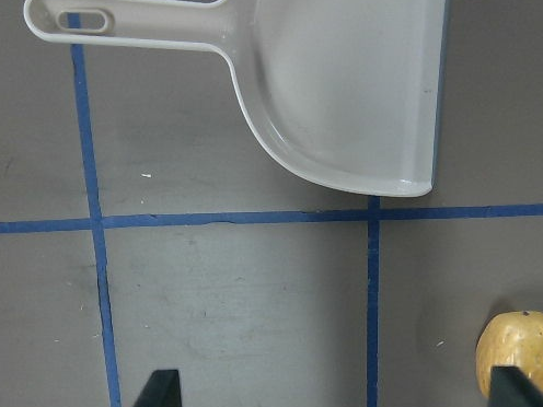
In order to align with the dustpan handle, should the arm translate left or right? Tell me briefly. Going by the photo, left.
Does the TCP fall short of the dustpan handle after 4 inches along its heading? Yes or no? Yes.
